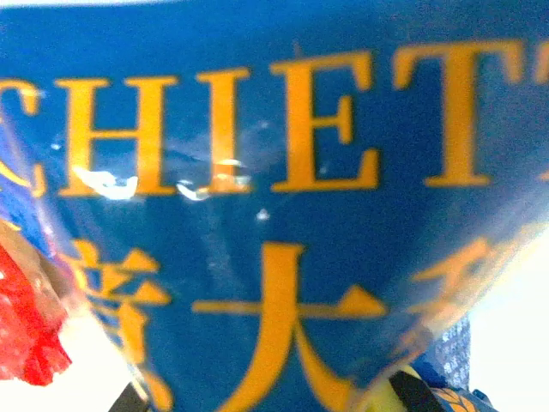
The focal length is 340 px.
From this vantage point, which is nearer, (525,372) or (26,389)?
(525,372)

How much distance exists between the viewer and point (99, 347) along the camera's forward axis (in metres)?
0.165

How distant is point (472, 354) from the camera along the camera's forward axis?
0.482 ft

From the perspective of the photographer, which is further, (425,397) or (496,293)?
(496,293)

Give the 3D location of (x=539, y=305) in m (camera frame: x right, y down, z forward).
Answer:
(0.110, 0.040, 0.136)

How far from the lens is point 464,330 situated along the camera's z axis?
14.3 cm

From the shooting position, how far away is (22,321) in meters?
0.129

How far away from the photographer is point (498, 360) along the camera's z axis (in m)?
0.147

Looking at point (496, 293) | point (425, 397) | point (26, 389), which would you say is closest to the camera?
point (425, 397)

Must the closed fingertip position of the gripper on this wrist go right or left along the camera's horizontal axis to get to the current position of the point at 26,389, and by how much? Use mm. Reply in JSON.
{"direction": "left", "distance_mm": 134}

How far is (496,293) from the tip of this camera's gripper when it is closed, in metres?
0.099

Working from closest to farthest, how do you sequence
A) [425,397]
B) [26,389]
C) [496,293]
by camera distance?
[425,397] < [496,293] < [26,389]

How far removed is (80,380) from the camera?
17.5 centimetres

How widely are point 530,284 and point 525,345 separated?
0.031 meters

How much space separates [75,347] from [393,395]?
166mm

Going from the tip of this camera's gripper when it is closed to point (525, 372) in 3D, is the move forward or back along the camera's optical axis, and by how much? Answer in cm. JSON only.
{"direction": "forward", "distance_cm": 5.6}

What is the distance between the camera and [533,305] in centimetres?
13.6

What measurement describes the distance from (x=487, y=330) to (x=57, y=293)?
18.6cm

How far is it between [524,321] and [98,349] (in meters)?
0.194

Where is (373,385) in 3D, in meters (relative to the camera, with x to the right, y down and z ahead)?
(0.018, 0.031, 0.058)

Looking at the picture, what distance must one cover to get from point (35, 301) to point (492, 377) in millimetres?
198

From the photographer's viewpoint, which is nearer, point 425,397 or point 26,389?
point 425,397

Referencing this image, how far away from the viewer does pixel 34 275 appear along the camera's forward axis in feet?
0.432

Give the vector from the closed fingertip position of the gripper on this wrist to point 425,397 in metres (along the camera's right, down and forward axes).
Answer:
(0.024, -0.004, -0.038)

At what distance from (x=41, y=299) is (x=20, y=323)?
0.41 inches

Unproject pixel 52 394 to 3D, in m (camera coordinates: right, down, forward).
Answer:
(-0.118, 0.101, 0.181)

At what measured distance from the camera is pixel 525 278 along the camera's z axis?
132mm
